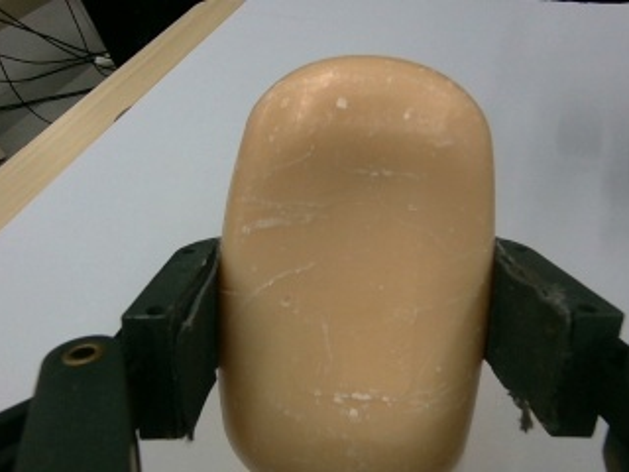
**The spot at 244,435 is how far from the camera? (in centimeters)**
9

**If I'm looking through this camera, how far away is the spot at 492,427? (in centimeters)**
19

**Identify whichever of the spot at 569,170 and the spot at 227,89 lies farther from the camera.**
spot at 227,89

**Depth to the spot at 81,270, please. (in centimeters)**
27

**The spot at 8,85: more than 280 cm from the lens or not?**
Nope.

